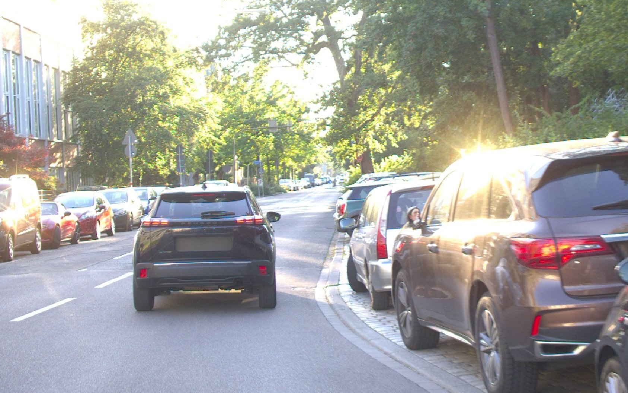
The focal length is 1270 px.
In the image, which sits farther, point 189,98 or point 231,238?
point 189,98

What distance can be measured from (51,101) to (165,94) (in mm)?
6835

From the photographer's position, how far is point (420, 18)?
103ft

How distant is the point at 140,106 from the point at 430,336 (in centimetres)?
6526

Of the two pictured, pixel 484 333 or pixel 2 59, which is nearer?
pixel 484 333

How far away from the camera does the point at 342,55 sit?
75.0 metres

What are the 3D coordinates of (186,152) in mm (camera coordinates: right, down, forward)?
(-7831, -2672, 78305)

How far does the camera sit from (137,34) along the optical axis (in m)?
75.1

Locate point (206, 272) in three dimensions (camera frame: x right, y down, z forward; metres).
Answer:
(-1.24, 0.88, 14.75)

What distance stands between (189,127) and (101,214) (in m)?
39.6

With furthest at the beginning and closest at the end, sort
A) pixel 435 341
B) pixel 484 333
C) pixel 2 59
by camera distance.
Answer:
1. pixel 2 59
2. pixel 435 341
3. pixel 484 333

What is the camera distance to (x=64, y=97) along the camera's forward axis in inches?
3039

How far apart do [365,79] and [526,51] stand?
38.8 metres

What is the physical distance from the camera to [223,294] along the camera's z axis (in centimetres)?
1535

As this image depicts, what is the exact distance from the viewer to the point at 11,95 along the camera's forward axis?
215ft

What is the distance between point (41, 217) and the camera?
30.2 m

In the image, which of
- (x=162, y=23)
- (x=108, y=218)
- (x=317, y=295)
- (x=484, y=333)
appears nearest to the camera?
(x=484, y=333)

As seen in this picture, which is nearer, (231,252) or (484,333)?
(484,333)

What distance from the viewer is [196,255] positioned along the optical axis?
48.9 ft

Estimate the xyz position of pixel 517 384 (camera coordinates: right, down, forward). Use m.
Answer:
(1.31, 1.20, 8.20)

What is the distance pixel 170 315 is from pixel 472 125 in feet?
141

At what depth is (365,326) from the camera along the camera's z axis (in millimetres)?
13724

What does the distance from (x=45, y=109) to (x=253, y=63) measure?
1269 centimetres
